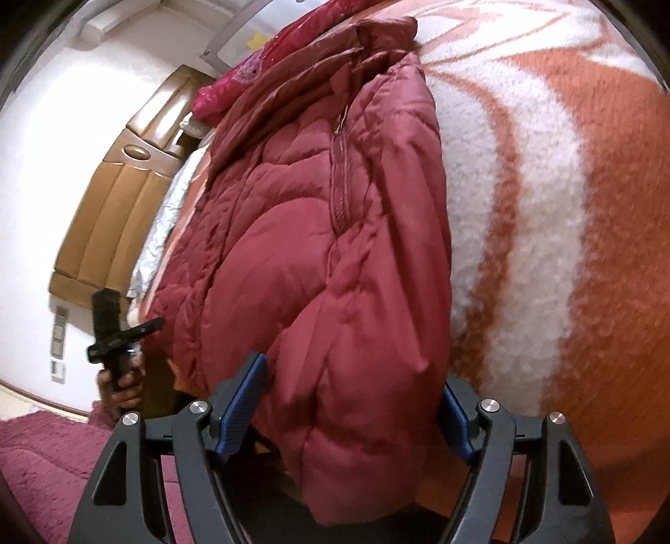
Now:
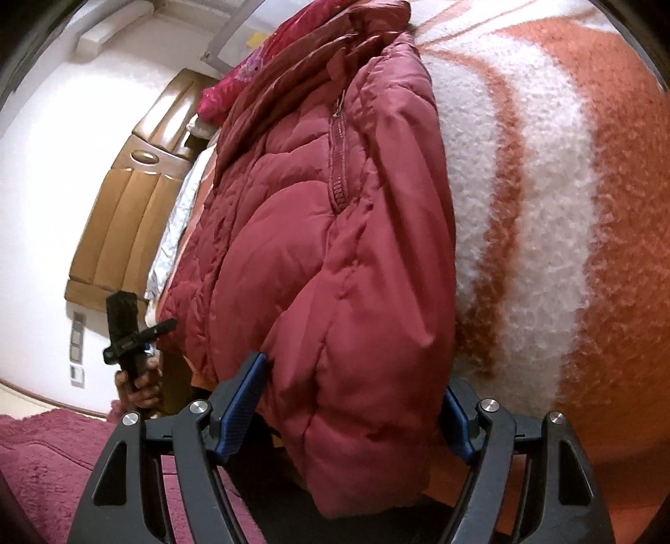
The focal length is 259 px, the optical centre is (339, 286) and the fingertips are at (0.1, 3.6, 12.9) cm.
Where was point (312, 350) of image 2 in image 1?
[313, 370]
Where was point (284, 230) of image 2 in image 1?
[284, 247]
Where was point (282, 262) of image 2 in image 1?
[282, 281]
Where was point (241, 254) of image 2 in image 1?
[239, 268]
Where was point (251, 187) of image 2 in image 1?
[248, 197]
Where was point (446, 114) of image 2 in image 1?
[448, 141]
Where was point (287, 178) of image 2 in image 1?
[286, 192]
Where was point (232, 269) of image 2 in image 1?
[228, 281]
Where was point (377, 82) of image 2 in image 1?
[383, 105]
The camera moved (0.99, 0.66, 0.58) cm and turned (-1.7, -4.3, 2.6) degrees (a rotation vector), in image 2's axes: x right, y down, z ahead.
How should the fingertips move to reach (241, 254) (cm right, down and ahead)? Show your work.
Same point in image 1: (239, 268)
Lens distortion: small
Without the rotation = (239, 268) rotated by (1.7, 4.3, -2.6) degrees = (260, 265)
Parallax in x = 260 - 241 = 19 px
Pixels from centre = 260 - 339 = -79 px
Depth = (focal length * move right - pixels from centre * move ahead) / parallax = (259 * 0.99 - (-79) * 0.58) / 19 = (256.41 - (-45.82)) / 19 = 302.23 / 19 = 15.9 cm
Right of the camera ≈ -6.4 cm
Down from the camera ≈ -2.1 cm
Offset = (right, down, depth) - fingertips = (-6.4, -2.1, 15.9) - (0.1, 3.6, 12.9) = (-6.5, -5.7, 3.0) cm
Between the fingers? no
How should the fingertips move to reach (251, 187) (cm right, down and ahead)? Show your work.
Same point in image 1: (248, 197)
Lens distortion: small
Without the rotation = (248, 197) rotated by (1.7, 4.3, -2.6) degrees = (264, 194)
Parallax in x = 264 - 251 = 13 px
Pixels from centre = 264 - 339 = -75 px
Depth = (focal length * move right - pixels from centre * move ahead) / parallax = (259 * 0.99 - (-75) * 0.58) / 13 = (256.41 - (-43.5)) / 13 = 299.91 / 13 = 23.1 cm
Right of the camera ≈ -8.7 cm
Down from the camera ≈ -9.8 cm
Offset = (right, down, depth) - fingertips = (-8.7, -9.8, 23.1) - (0.1, 3.6, 12.9) = (-8.8, -13.4, 10.2) cm
Between the fingers? no
